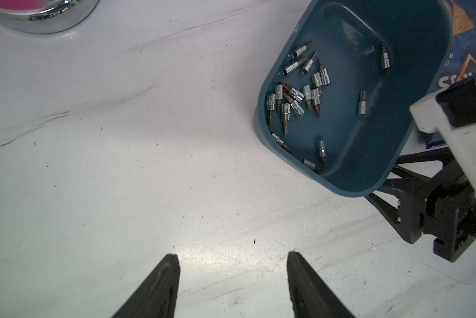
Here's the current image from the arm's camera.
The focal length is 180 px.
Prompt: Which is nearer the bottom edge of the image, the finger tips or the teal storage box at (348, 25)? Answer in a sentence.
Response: The finger tips are closer to the bottom edge than the teal storage box at (348, 25).

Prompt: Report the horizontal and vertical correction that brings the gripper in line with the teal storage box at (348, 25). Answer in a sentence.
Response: The planar move that aligns the end effector with the teal storage box is 178mm right and 129mm up.

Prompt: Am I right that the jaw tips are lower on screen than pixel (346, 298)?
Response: No.

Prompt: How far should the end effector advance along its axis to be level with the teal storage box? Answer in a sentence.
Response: Along the gripper's pointing direction, the teal storage box lies ahead of the fingertips by 248mm.

